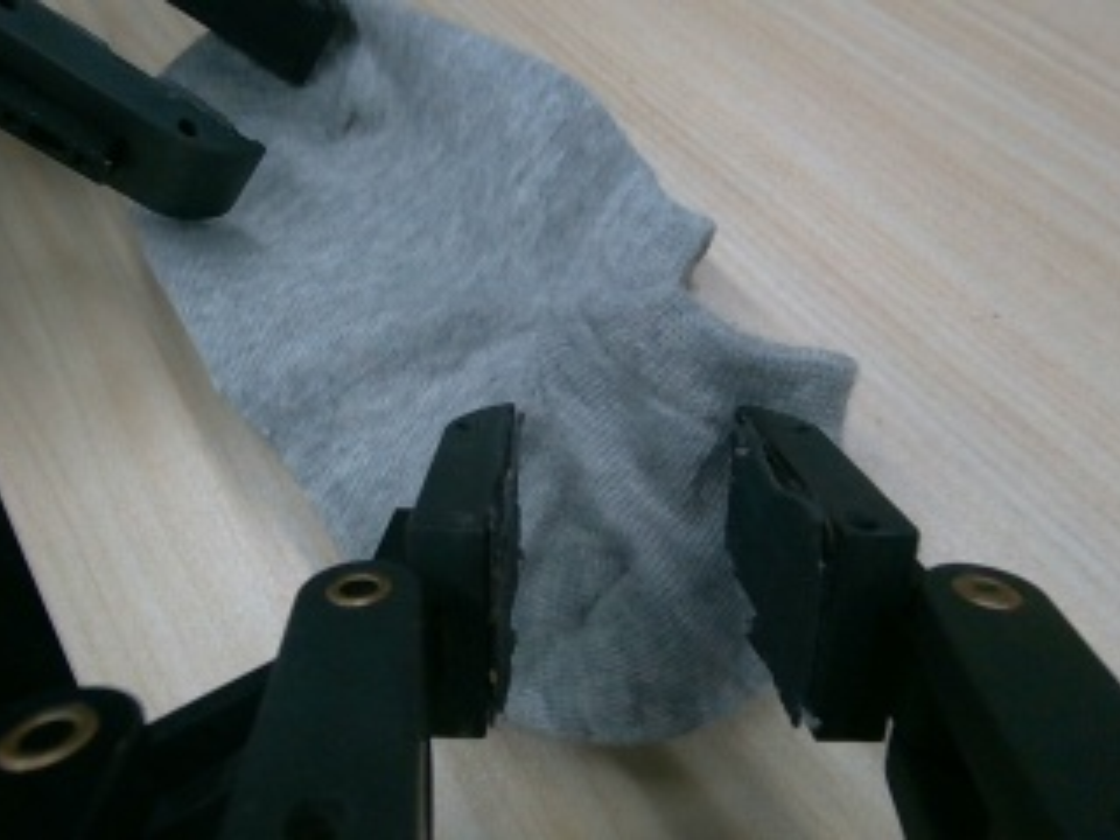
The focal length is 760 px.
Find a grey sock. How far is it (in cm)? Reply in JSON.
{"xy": [439, 271], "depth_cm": 12.6}
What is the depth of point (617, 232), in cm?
11.9
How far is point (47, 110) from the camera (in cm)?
11.8
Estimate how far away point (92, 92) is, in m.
0.115
